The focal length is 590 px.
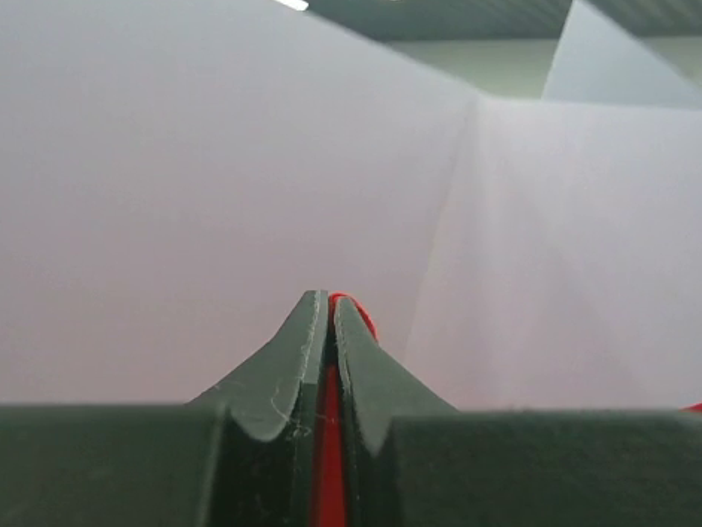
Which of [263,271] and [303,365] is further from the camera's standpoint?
[263,271]

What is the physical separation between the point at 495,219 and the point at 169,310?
588 mm

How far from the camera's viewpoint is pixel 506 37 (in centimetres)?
387.4

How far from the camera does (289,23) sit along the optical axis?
2.847ft

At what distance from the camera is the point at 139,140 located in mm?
782

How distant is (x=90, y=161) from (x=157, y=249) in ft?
0.508

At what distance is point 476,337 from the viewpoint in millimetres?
1080

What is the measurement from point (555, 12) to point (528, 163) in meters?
2.943

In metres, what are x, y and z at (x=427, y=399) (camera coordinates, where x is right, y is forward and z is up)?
(0.011, 0.088, -0.020)

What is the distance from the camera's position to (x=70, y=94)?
28.21 inches

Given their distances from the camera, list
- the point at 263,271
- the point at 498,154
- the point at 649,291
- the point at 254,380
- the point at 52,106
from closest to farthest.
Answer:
the point at 254,380
the point at 52,106
the point at 649,291
the point at 263,271
the point at 498,154

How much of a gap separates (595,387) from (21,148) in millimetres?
868

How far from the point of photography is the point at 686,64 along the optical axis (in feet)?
11.638

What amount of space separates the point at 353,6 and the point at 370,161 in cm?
321.1

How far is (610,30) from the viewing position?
132.0 cm

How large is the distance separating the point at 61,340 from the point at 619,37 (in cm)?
132.1

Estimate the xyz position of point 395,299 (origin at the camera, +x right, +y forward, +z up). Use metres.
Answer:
(0.087, 1.154, -0.071)

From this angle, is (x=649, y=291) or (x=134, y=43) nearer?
(x=134, y=43)

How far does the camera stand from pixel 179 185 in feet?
2.729

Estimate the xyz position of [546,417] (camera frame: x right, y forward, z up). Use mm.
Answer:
(11, 34, -9)

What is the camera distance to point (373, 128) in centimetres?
101.5

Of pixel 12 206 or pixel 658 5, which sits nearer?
pixel 12 206

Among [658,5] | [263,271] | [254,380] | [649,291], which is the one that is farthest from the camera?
[658,5]
